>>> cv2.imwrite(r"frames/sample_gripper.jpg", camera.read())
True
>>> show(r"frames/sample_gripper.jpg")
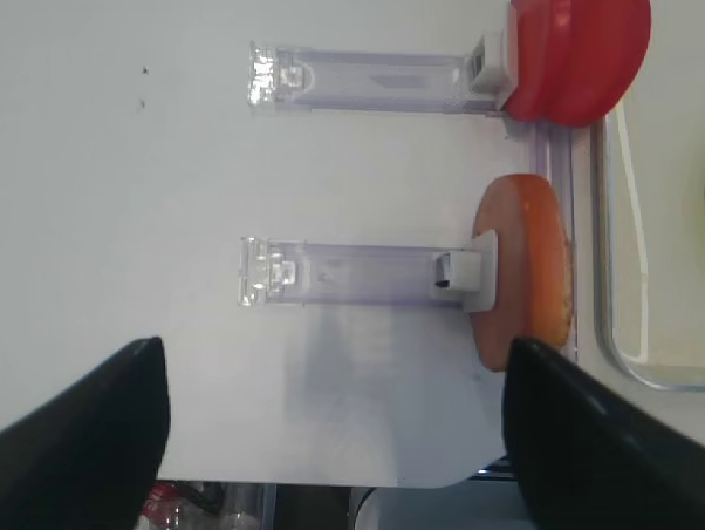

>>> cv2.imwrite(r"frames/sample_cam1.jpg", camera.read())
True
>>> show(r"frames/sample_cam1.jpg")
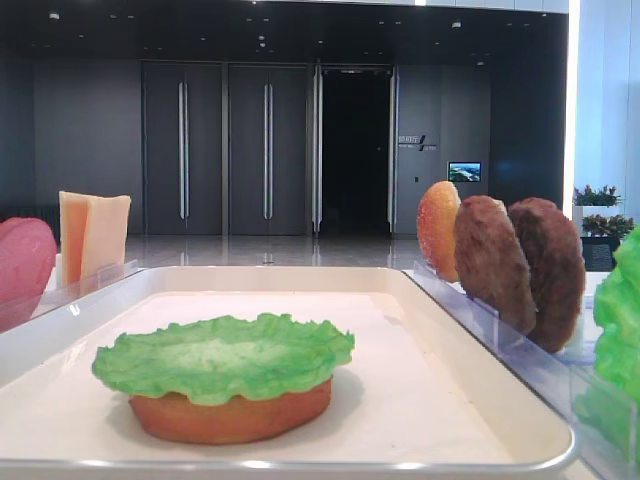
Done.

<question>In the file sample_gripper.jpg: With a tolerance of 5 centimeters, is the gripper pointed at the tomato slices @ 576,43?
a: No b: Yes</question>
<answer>a: No</answer>
